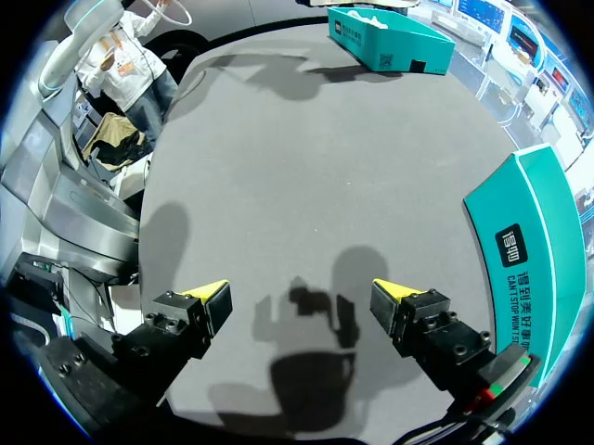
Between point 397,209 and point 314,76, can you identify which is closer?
point 397,209

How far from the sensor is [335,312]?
22.6cm

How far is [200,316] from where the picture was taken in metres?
0.072

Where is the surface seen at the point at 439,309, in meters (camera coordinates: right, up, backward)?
(0.059, -0.041, -0.061)

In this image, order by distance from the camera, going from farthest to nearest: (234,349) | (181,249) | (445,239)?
(181,249) > (445,239) > (234,349)

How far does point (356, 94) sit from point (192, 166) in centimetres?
38.6

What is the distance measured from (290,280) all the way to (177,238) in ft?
0.689

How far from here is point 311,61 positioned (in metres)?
0.453

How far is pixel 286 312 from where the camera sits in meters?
0.233

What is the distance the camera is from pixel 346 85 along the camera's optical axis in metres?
0.387

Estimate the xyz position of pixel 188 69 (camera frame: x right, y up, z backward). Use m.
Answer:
(-0.507, 0.654, -0.602)

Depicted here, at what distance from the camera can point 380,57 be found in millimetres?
360

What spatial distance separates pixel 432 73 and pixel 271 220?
653mm

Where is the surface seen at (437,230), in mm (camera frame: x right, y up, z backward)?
(206, -26, -245)

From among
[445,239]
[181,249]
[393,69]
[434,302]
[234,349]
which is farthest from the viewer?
[393,69]

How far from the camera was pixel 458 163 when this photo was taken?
0.279 m

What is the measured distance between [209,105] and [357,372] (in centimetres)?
63.7

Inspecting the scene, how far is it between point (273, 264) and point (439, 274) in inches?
9.43

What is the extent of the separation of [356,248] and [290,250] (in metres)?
0.089

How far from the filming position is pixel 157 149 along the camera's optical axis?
15.58 inches

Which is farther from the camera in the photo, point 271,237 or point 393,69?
point 393,69

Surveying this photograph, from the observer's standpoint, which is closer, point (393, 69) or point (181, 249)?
point (181, 249)

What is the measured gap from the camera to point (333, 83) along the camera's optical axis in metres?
0.393
